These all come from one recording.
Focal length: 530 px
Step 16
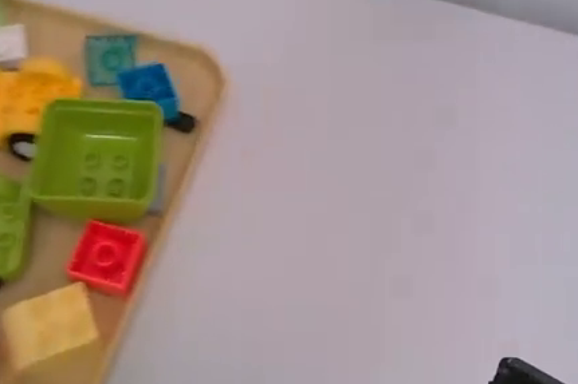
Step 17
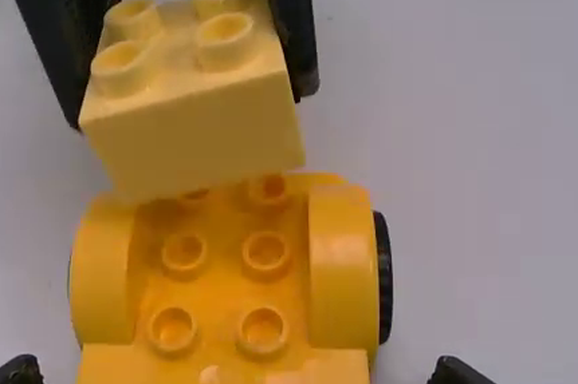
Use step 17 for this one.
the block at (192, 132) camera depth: 8.2 cm
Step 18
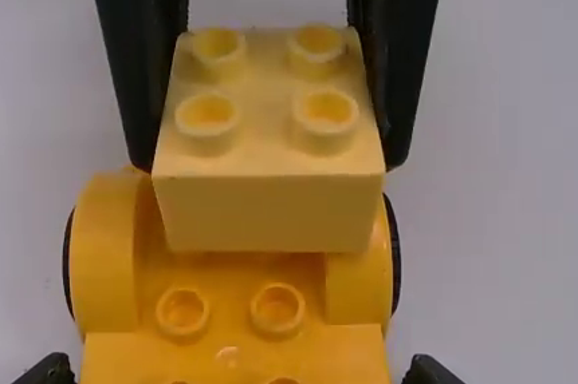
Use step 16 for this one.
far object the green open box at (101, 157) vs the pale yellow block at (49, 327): The green open box
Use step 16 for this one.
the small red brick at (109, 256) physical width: 3.4 cm
